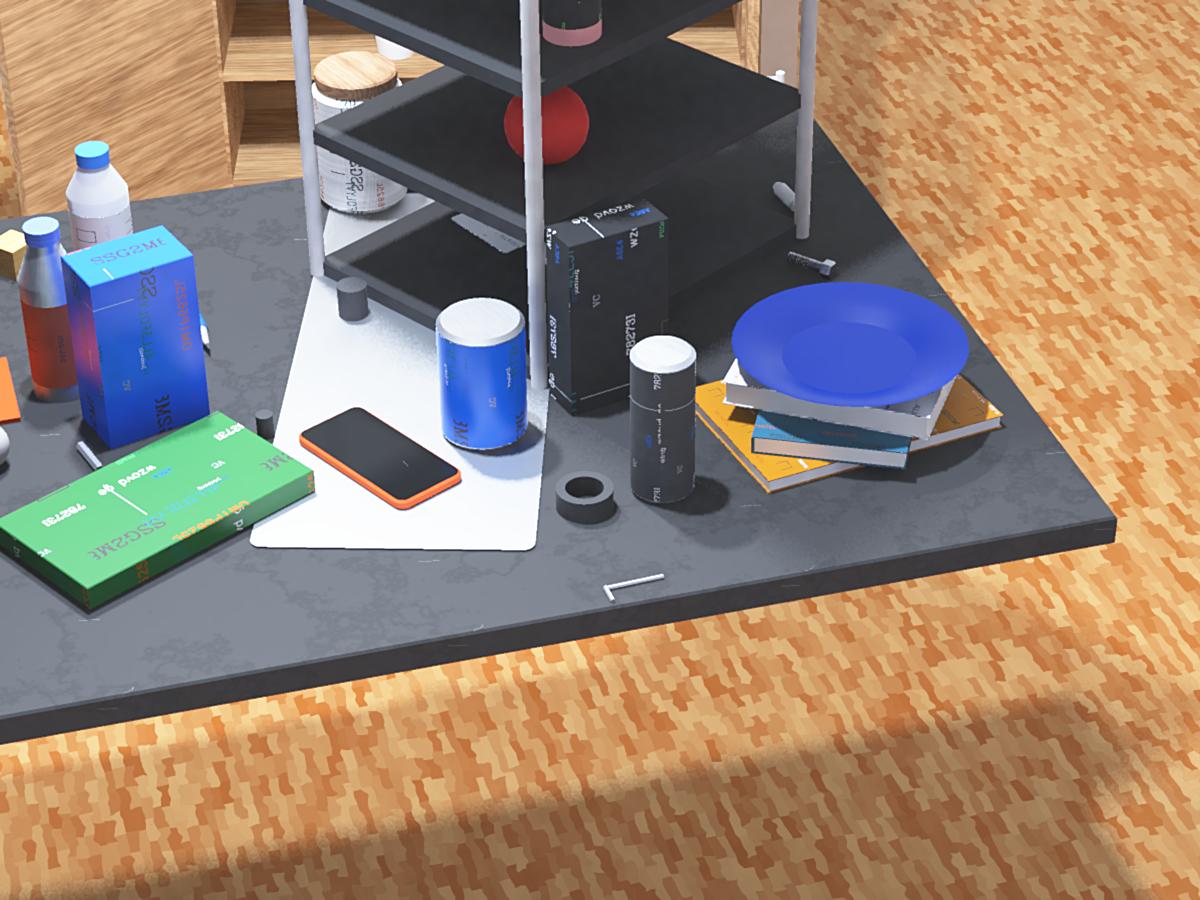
How much distance separates the camera from the hex key at x=629, y=583? about 7.1 feet
Let me know the depth of the box at x=136, y=336. about 7.5 feet
What's the z-distance of the bottle at x=47, y=313 from the camera? about 7.7 feet
Let me know the depth of the can at x=662, y=419. about 7.2 feet
What's the depth to point x=613, y=316? about 7.7 feet
Report the point-to-point distance between the can at x=662, y=419 and the hex key at x=629, y=583. about 0.5 feet
From this vantage point, how far off is point x=569, y=599? about 7.1 feet
Where along the depth axis is point x=822, y=479, counting from the camera? about 7.5 feet
